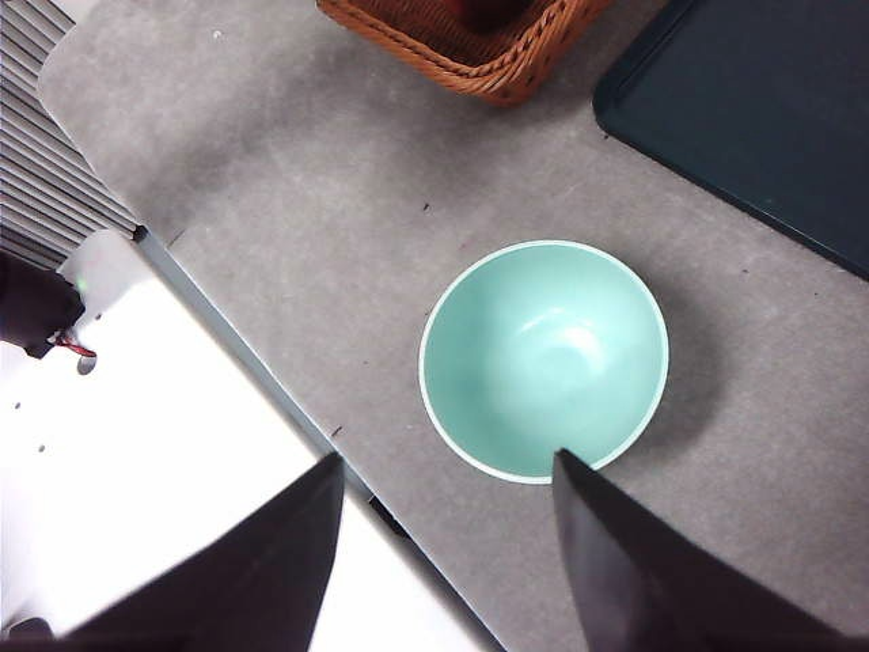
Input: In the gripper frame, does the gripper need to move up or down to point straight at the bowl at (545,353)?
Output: down
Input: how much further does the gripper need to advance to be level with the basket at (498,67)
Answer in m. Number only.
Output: 0.272
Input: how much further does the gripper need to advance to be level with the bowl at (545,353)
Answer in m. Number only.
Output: 0.212
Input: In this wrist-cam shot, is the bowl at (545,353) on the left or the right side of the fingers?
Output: right
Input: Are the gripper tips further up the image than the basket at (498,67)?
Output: no
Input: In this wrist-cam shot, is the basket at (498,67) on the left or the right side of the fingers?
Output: right
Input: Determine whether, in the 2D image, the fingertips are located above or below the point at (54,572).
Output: above
